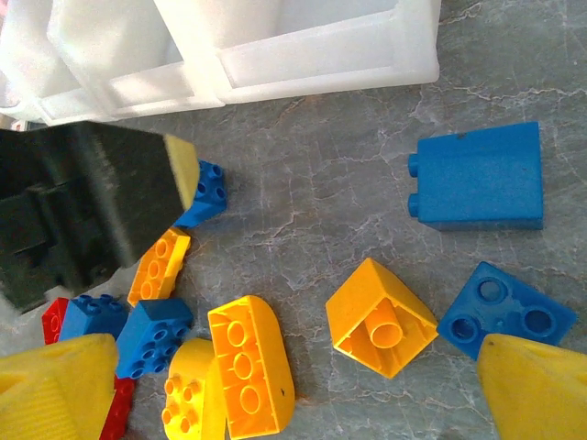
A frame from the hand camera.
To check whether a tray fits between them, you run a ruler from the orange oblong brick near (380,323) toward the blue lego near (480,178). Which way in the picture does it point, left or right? Right.
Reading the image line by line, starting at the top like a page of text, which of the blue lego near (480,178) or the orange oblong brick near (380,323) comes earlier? The blue lego.
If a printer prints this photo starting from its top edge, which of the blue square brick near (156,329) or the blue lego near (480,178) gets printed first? The blue lego.
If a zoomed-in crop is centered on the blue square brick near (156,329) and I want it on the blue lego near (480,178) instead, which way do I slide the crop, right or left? Right.
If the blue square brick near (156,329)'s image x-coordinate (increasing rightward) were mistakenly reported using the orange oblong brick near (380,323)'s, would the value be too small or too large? Too large.
